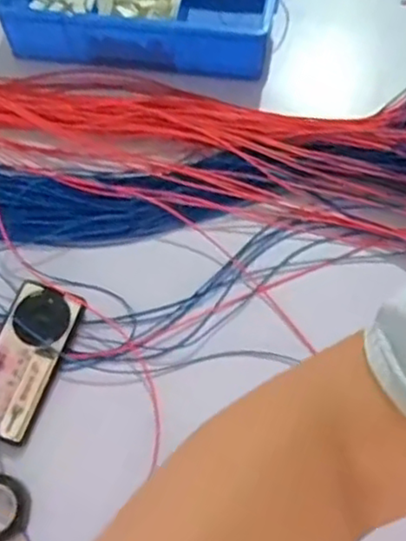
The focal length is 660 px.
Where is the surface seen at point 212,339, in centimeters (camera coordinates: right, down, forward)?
(1.0, 7.3, 68.9)

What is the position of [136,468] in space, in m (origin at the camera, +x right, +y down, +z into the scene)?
(-0.065, 0.192, 0.639)

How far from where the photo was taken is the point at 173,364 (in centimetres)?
67.9

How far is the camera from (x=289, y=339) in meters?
0.69

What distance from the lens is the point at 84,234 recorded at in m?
0.74

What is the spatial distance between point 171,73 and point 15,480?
1.649 ft

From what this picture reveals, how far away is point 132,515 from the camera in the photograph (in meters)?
0.24

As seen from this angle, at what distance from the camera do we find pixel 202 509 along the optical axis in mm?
245

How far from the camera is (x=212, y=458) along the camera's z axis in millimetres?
251

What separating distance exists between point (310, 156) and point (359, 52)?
23.8cm

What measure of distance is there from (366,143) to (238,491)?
0.56 metres

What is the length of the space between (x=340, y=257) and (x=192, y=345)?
0.620 ft

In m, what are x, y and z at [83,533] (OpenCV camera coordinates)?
(-0.111, 0.244, 0.609)

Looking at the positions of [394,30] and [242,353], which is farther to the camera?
[394,30]

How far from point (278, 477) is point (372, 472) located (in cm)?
3.5

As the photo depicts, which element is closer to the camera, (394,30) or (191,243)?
(191,243)

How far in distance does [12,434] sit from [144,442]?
13.0 centimetres

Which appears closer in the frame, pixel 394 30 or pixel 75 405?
pixel 75 405

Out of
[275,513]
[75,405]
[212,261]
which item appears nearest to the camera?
[275,513]

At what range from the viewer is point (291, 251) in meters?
0.73

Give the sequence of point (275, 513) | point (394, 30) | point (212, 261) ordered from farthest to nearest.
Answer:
point (394, 30)
point (212, 261)
point (275, 513)

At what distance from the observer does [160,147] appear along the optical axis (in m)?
0.77

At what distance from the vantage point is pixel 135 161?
30.24 inches
